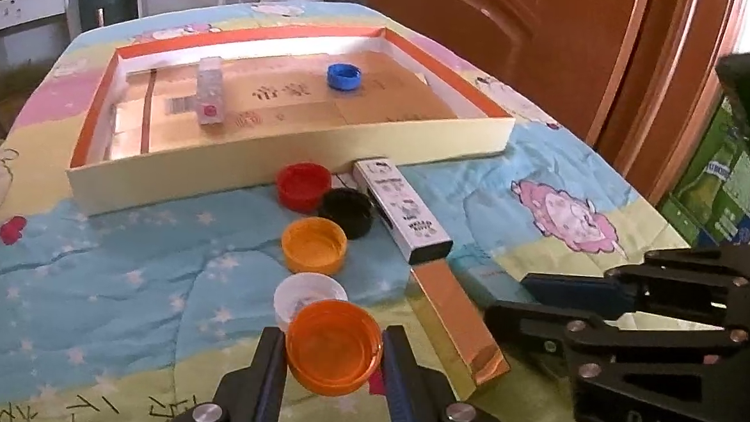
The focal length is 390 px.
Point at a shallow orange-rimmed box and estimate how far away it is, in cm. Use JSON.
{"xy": [234, 154], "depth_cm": 20.6}
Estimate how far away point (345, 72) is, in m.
0.328
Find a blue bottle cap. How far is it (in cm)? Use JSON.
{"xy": [344, 76], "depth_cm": 33.0}
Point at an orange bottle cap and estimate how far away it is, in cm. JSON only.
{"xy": [333, 342], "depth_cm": 12.0}
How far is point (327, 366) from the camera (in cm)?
11.6
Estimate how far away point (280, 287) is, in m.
0.163
